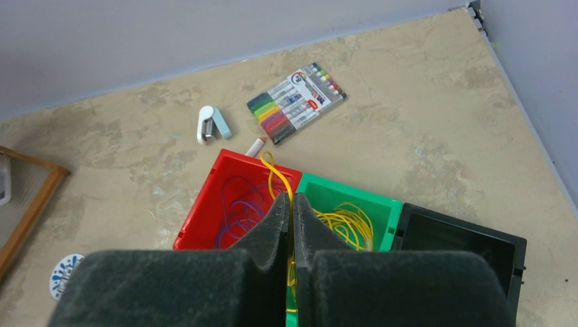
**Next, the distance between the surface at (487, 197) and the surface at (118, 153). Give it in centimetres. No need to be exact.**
roughly 59 centimetres

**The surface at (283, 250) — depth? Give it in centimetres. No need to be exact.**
It's about 8 centimetres away.

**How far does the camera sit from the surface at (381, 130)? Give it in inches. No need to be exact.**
The depth is 18 inches.

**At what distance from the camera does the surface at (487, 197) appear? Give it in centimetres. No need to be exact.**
Close to 38 centimetres.

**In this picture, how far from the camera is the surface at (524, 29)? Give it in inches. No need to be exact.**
The depth is 17 inches.

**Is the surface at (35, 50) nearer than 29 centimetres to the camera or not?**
no

